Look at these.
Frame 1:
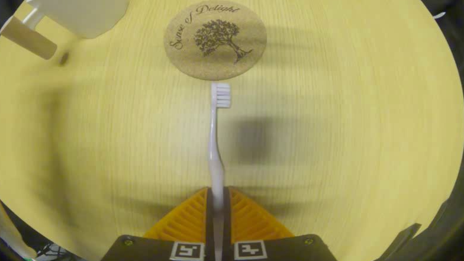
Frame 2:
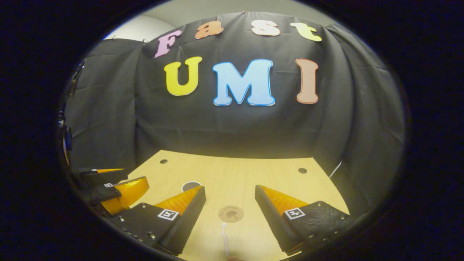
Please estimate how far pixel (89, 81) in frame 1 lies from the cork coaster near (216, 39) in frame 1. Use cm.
13.1 centimeters
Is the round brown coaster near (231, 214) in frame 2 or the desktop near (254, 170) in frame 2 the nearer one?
the round brown coaster
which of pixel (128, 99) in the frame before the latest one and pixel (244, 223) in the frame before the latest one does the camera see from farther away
pixel (128, 99) in the frame before the latest one
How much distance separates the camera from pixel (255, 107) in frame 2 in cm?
58.8 centimeters
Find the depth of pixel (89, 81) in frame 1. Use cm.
14.8 centimeters
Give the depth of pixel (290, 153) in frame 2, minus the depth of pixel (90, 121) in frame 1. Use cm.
51.9 centimeters
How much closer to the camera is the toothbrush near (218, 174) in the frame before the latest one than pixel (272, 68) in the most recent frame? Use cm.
33.3 centimeters
